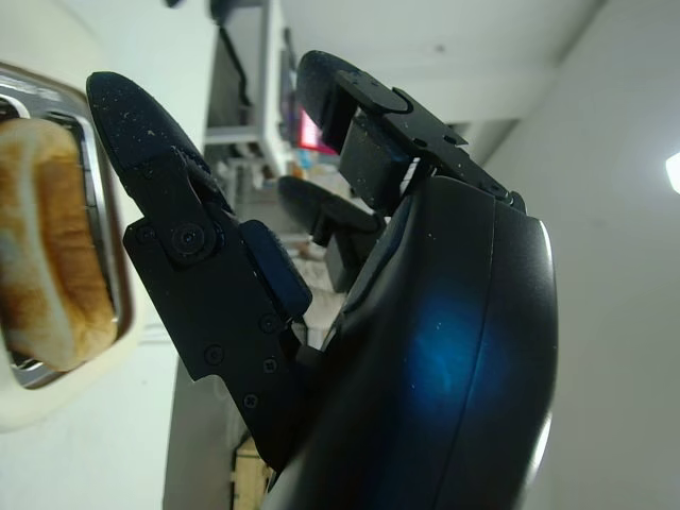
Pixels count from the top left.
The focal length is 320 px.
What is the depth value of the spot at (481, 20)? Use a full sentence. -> In camera coordinates, the spot at (481, 20) has a depth of 208.8 cm.
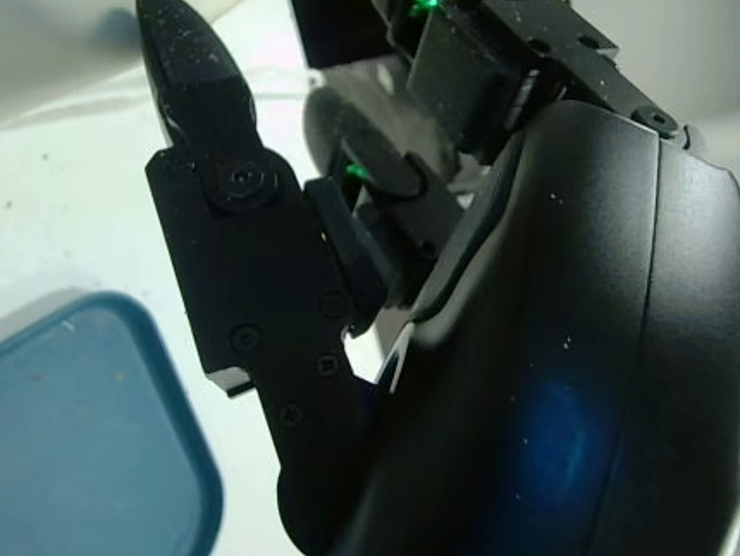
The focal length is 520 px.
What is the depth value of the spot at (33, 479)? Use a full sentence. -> In camera coordinates, the spot at (33, 479) has a depth of 23.2 cm.
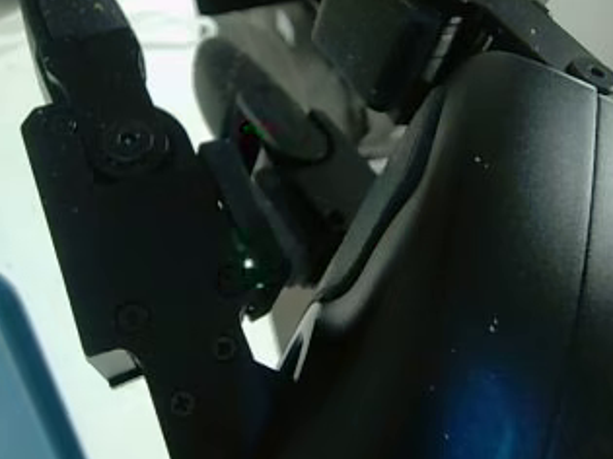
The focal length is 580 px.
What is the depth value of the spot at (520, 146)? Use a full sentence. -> In camera coordinates, the spot at (520, 146) has a depth of 6.7 cm.
